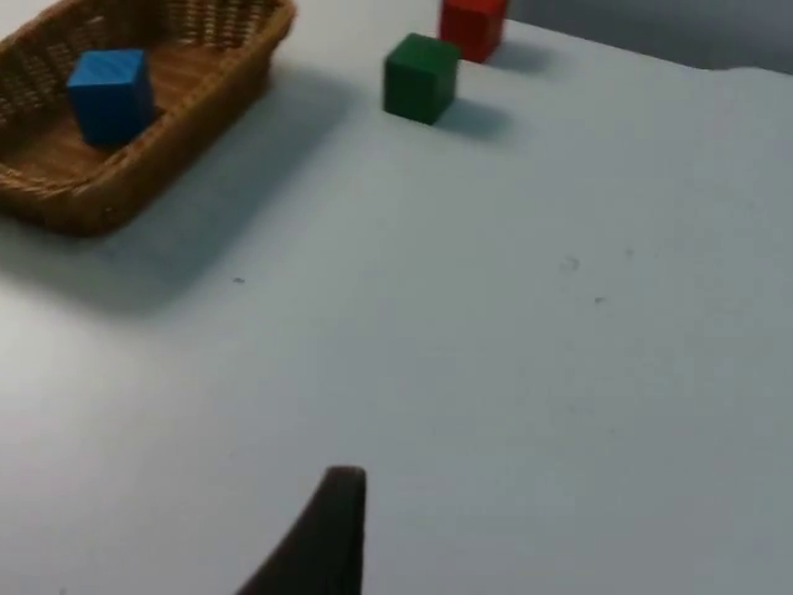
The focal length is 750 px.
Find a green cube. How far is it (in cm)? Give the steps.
Location: (419, 81)
Edge pixels: (409, 117), (431, 37)
Size in pixels = √((431 − 409)² + (117 − 37)²) = 83 px
True size ≈ 6.9 cm
Depth = focal length × true size / size in pixels = 750 × 6.9 / 83 = 62.3 cm
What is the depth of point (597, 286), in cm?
52.9
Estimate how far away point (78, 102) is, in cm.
58.8
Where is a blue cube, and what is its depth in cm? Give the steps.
Location: (108, 87)
Edge pixels: (71, 104), (152, 87)
Size in pixels = √((152 − 71)² + (104 − 87)²) = 83 px
True size ≈ 6.4 cm
Depth = focal length × true size / size in pixels = 750 × 6.4 / 83 = 57.8 cm
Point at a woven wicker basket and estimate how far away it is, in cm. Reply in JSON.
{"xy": [211, 48], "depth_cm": 71.4}
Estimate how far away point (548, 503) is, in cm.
42.0
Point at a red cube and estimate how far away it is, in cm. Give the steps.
Location: (472, 24)
Edge pixels: (440, 30), (502, 30)
Size in pixels = 502 − 440 = 62 px
True size ≈ 6.0 cm
Depth = focal length × true size / size in pixels = 750 × 6.0 / 62 = 72.6 cm
